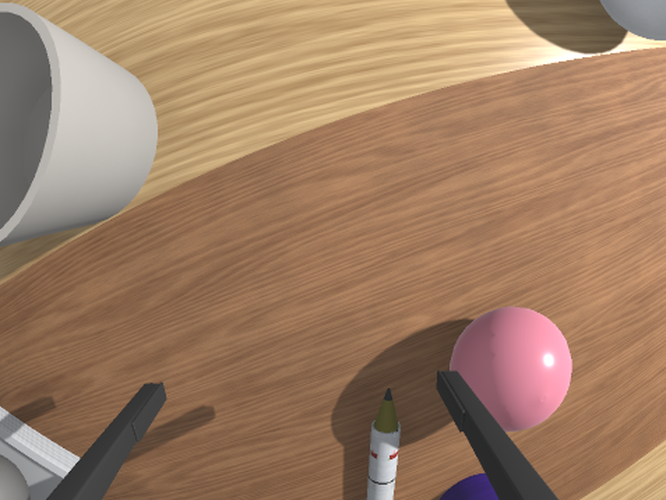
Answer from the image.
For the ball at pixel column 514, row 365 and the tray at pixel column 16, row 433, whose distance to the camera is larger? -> I think the tray.
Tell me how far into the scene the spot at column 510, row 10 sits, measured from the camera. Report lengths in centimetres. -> 16.4 cm or so.
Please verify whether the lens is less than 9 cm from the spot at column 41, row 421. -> no
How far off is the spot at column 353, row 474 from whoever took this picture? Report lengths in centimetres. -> The spot at column 353, row 474 sits about 19.5 cm away.
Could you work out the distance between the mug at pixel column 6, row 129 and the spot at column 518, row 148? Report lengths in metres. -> 0.242 m
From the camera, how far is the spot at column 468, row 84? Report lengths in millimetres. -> 168 mm.
